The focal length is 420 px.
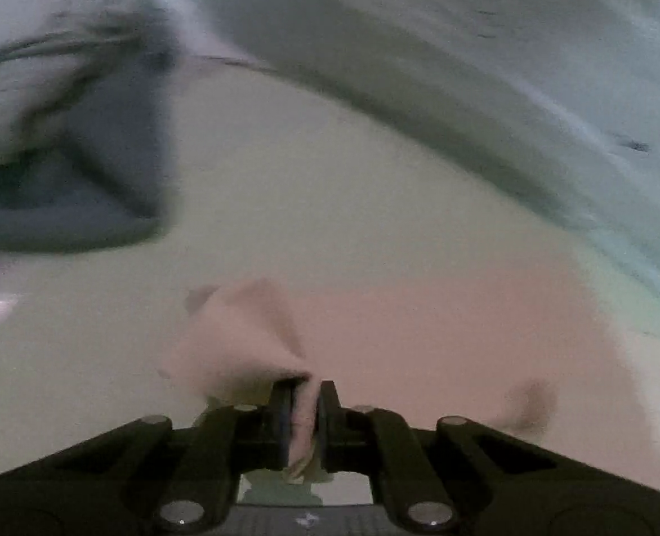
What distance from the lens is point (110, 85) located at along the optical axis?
29.1 centimetres

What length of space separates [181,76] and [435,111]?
29.7 centimetres

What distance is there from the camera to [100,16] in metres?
0.280

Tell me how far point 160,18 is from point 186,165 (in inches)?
10.11

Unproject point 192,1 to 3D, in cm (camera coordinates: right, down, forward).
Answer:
(-16.8, -34.8, 44.4)

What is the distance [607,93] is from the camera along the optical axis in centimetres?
34.1

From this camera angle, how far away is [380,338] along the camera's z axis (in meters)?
0.294

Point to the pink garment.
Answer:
(244, 337)

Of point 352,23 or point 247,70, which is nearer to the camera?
point 352,23

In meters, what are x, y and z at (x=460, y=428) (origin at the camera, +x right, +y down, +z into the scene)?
(0.031, 0.037, 0.089)

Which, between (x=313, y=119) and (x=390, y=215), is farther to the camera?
(x=313, y=119)

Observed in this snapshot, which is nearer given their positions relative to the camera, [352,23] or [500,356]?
[500,356]

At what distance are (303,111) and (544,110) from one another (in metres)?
0.271

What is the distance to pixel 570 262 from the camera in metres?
0.458

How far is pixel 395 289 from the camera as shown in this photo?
0.328 metres

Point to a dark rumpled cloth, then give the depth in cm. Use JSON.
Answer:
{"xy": [25, 152], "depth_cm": 23.8}

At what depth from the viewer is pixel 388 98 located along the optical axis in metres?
0.465

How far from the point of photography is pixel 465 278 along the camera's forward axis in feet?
1.201

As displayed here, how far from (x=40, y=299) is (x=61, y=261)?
0.033m
